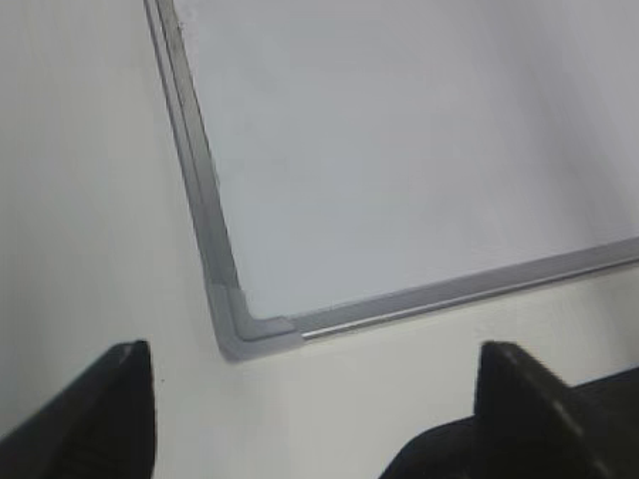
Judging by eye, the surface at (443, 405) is 421 millimeters from the camera.
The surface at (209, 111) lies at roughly 450 millimeters from the camera.
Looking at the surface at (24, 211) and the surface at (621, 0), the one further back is the surface at (621, 0).
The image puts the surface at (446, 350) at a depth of 430 millimeters.
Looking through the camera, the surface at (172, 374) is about 404 millimeters away.
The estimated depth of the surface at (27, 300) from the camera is 405 millimeters.
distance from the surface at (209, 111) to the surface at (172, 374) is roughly 168 millimeters
